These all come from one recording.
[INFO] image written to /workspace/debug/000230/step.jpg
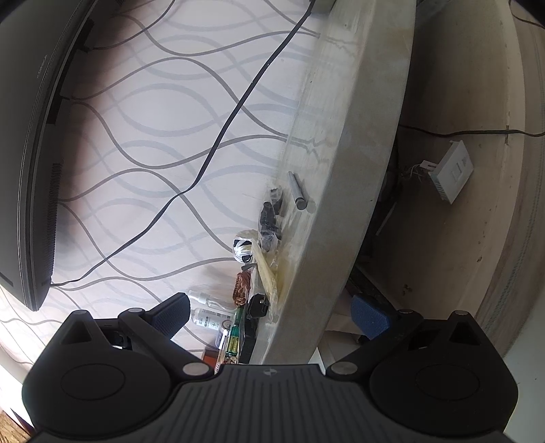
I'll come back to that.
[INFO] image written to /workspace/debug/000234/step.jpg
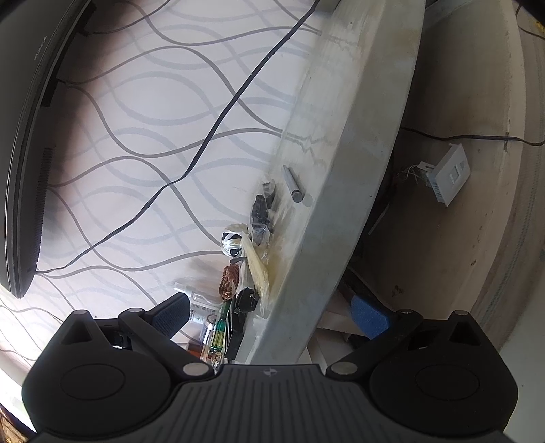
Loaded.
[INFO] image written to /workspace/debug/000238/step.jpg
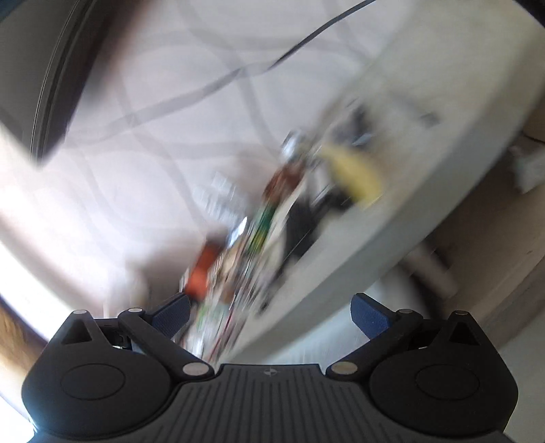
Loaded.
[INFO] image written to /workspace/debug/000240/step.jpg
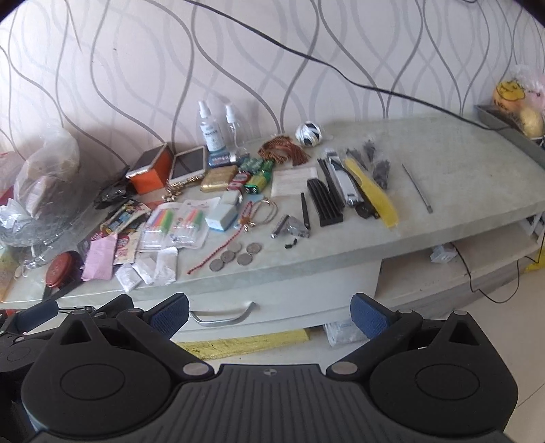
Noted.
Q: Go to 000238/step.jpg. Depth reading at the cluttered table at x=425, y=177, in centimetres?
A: 12.3
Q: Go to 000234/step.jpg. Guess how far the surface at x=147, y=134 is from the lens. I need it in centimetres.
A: 44.5
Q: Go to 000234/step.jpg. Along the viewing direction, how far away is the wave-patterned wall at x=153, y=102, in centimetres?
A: 42.7
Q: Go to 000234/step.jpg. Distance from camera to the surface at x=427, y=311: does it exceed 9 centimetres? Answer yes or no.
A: Yes
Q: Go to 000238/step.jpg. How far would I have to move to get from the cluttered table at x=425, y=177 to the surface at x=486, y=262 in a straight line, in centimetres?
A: 14.5
